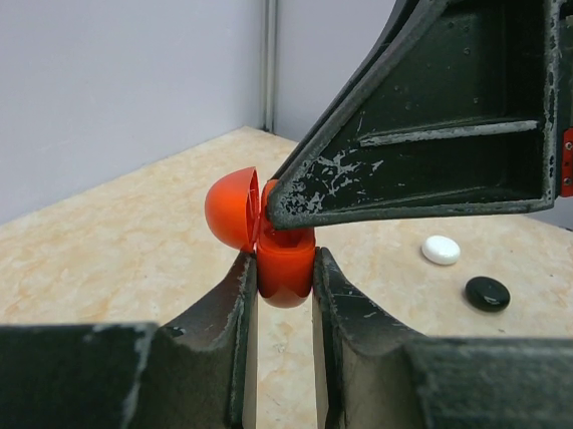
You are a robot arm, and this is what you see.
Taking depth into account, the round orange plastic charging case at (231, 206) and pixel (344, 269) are 0.399 m apart.
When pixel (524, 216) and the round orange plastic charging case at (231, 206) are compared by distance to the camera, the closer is the round orange plastic charging case at (231, 206).
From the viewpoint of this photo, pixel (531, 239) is 0.579 m away.
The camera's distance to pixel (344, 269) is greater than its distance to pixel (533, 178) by 0.399 m.
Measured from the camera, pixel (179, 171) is 0.706 m away.
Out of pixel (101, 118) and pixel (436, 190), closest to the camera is pixel (436, 190).
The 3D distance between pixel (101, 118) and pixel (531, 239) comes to 0.689 m.
